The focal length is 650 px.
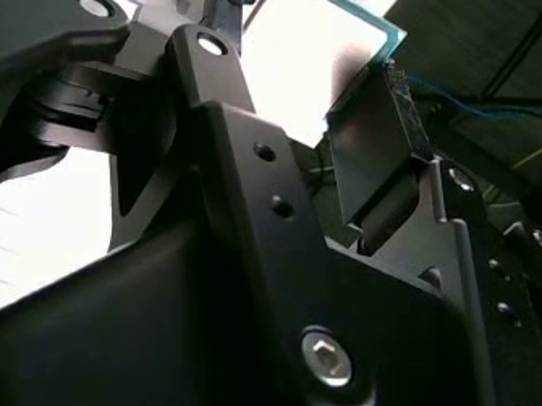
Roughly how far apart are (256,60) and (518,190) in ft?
5.032

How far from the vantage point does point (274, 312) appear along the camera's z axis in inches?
2.73

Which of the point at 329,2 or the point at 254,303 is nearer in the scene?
the point at 254,303

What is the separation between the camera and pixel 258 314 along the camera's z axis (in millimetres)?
69

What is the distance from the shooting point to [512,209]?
1602 mm

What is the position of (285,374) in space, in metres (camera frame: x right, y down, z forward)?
(0.001, 0.017, 0.065)

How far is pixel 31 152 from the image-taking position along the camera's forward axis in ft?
0.341

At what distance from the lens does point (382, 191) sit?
0.137 meters

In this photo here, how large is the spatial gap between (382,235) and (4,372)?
88mm

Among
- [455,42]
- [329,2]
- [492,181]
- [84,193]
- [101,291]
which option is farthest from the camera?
[492,181]

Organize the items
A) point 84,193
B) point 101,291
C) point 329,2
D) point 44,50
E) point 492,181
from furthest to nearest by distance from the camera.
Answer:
point 492,181 → point 84,193 → point 329,2 → point 44,50 → point 101,291

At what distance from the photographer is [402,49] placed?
1325 mm

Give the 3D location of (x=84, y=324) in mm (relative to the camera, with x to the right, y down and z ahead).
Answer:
(-19, 12, 65)

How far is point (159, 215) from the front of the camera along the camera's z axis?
98mm

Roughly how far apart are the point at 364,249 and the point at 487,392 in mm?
58

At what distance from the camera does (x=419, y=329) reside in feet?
0.300

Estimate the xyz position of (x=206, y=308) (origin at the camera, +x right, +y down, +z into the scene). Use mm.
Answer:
(-8, 12, 75)

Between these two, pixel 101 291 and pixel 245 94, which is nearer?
pixel 101 291

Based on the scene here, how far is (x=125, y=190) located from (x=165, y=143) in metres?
0.014

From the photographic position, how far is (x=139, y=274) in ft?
0.242

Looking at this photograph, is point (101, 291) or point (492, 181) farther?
point (492, 181)

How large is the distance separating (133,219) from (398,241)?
0.050m
